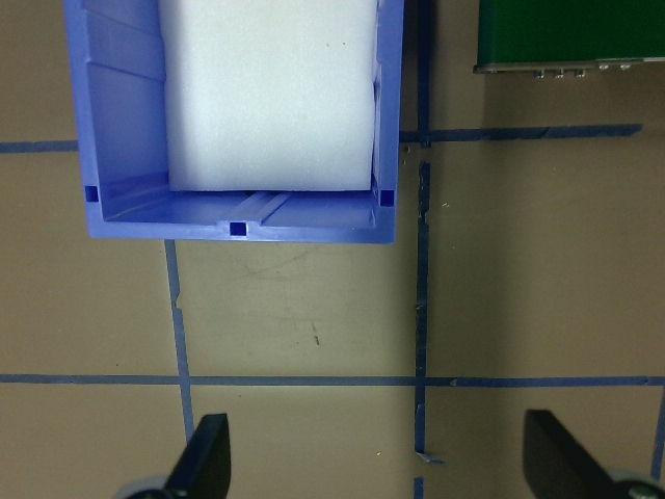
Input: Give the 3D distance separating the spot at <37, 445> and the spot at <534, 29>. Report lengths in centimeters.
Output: 64 centimeters
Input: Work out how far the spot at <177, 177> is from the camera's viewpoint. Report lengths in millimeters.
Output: 409 millimeters
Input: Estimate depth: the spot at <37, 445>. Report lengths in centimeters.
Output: 54 centimeters
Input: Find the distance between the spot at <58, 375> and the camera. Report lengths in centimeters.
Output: 51 centimeters
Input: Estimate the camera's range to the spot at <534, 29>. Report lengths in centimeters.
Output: 33 centimeters
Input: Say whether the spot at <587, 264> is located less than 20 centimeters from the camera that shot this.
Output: no
